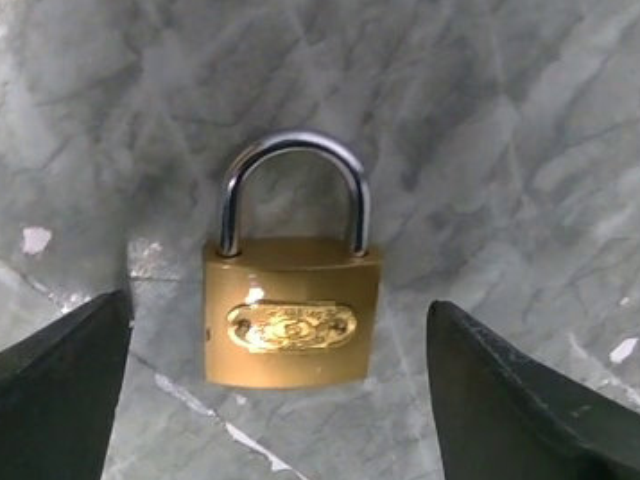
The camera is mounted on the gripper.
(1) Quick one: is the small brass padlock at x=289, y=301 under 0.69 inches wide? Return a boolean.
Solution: False
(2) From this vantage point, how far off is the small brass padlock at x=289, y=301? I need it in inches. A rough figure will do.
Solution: 6 inches
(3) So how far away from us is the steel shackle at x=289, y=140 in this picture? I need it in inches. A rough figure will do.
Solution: 5 inches
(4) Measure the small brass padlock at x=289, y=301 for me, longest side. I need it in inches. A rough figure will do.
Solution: 2 inches
